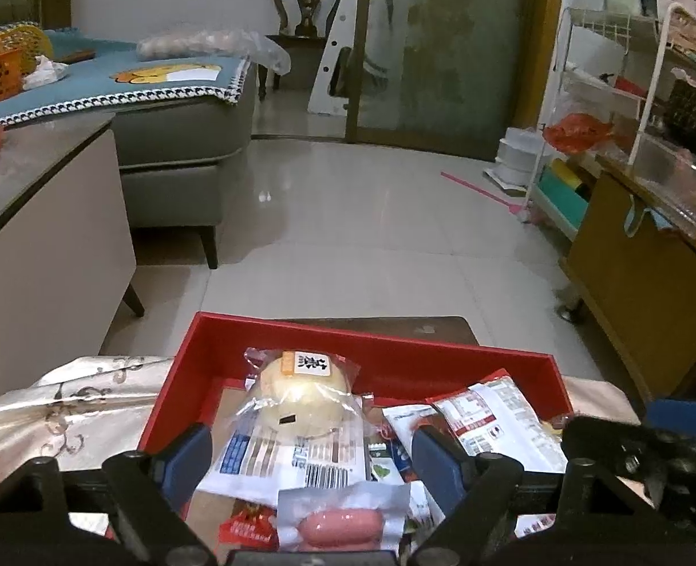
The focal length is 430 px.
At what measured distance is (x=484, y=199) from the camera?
1.433 meters

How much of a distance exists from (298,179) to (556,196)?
80.5 cm

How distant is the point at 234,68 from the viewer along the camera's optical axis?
79.3 centimetres

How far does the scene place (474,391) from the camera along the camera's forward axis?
0.826 feet

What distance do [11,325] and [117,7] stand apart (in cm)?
300.3

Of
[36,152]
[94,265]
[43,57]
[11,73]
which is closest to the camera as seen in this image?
[36,152]

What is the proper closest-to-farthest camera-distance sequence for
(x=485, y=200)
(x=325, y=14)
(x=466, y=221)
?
1. (x=466, y=221)
2. (x=485, y=200)
3. (x=325, y=14)

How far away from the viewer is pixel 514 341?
2.755ft

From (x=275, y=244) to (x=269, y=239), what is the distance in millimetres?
29

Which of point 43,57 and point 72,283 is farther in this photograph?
point 43,57

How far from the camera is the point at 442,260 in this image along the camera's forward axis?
105.7 centimetres

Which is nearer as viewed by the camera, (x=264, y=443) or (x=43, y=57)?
(x=264, y=443)

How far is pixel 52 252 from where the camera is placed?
406 mm

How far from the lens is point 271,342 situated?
1.021 ft

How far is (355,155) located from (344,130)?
12.73 inches

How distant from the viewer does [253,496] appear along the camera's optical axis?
199 millimetres

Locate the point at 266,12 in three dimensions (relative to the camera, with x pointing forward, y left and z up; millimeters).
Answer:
(2366, 485, 1807)

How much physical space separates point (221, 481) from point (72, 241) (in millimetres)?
412

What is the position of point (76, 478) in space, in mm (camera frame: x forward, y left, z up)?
(77, 63, -44)

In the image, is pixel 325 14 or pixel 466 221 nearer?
pixel 466 221

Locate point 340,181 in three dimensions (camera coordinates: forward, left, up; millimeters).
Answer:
(1388, 22, 338)

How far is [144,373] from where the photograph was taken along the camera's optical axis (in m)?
0.318

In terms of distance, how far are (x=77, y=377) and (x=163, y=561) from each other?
313 mm
